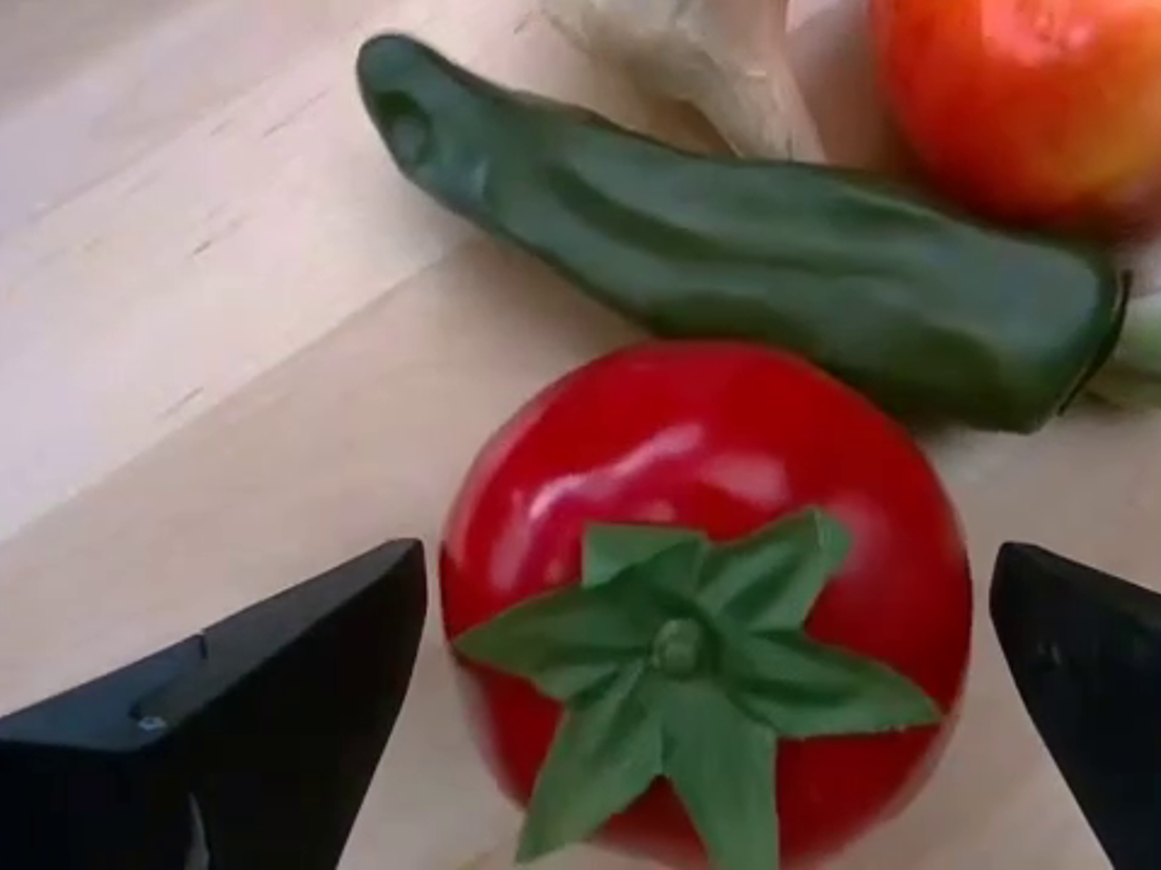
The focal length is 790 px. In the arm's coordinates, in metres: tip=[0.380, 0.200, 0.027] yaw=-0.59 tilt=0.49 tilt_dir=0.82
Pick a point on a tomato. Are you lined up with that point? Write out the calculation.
Tomato: at (701, 587)
Spot straight below the gripper: (690, 579)
Offset right in the picture ≈ -0.004 m
Offset up in the picture ≈ 0.001 m
Picture right, in the arm's axes = (cos(yaw), sin(yaw)) = (cos(-0.59), sin(-0.59)) = (0.831, -0.556)
Picture up, in the arm's axes = (-sin(yaw), cos(yaw)) = (0.556, 0.831)
Move = offset right × picture right + offset up × picture up = -0.004 × (0.831, -0.556) + 0.001 × (0.556, 0.831) = (-0.003, 0.003) m
Target = tip + move = (0.380, 0.200) + (-0.003, 0.003) = (0.377, 0.203) m
Distance to move = √((-0.003)² + 0.003²) = 0.004 m
Lined up (within 0.02 m)? 0.004 < 0.02, so yes
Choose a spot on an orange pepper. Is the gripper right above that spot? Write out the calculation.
Orange pepper: at (1084, 95)
Spot straight below the gripper: (690, 579)
Offset right in the picture ≈ 0.051 m
Offset up in the picture ≈ 0.064 m
Picture right, in the arm's axes = (cos(yaw), sin(yaw)) = (cos(-0.59), sin(-0.59)) = (0.831, -0.556)
Picture up, in the arm's axes = (-sin(yaw), cos(yaw)) = (0.556, 0.831)
Move = offset right × picture right + offset up × picture up = 0.051 × (0.831, -0.556) + 0.064 × (0.556, 0.831) = (0.078, 0.025) m
Target = tip + move = (0.380, 0.200) + (0.078, 0.025) = (0.458, 0.225) m
Distance to move = √(0.078² + 0.025²) = 0.082 m
Lined up (within 0.02 m)? 0.082 ≥ 0.02, so no
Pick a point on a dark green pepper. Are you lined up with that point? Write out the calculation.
Dark green pepper: at (745, 241)
Spot straight below the gripper: (690, 579)
Offset right in the picture ≈ 0.009 m
Offset up in the picture ≈ 0.049 m
Picture right, in the arm's axes = (cos(yaw), sin(yaw)) = (cos(-0.59), sin(-0.59)) = (0.831, -0.556)
Picture up, in the arm's axes = (-sin(yaw), cos(yaw)) = (0.556, 0.831)
Move = offset right × picture right + offset up × picture up = 0.009 × (0.831, -0.556) + 0.049 × (0.556, 0.831) = (0.035, 0.036) m
Target = tip + move = (0.380, 0.200) + (0.035, 0.036) = (0.415, 0.236) m
Distance to move = √(0.035² + 0.036²) = 0.050 m
Lined up (within 0.02 m)? 0.050 ≥ 0.02, so no
